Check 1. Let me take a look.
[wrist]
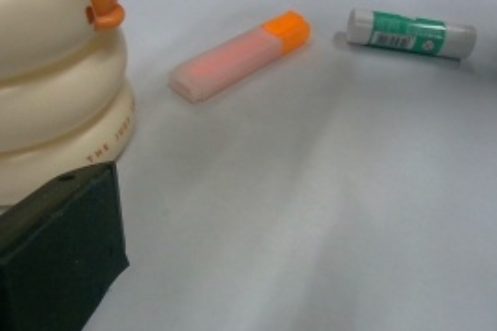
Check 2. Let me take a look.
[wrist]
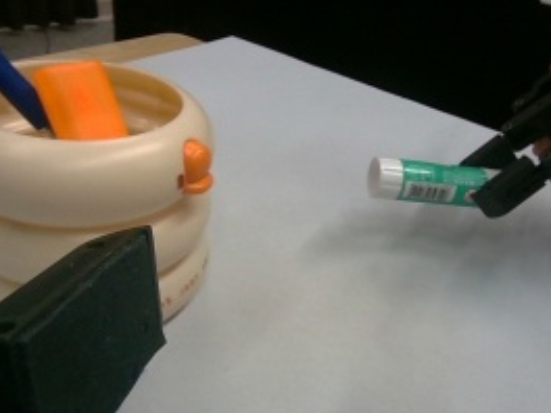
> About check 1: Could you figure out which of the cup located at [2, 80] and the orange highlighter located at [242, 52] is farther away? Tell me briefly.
Looks like the orange highlighter.
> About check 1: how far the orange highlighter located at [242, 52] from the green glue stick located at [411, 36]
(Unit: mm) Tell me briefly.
Just about 133mm.
